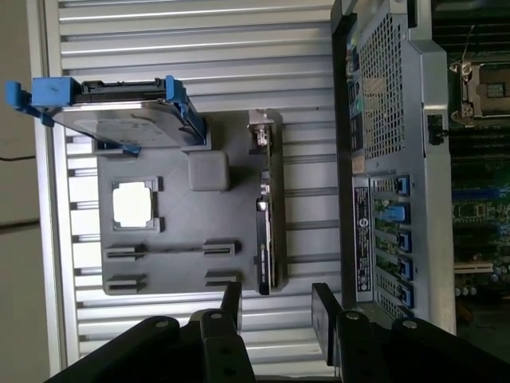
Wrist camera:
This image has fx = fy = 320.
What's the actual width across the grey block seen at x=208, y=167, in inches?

About 1.1 in, judging by the image.

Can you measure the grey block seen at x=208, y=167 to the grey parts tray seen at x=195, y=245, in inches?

Around 6.5 in.

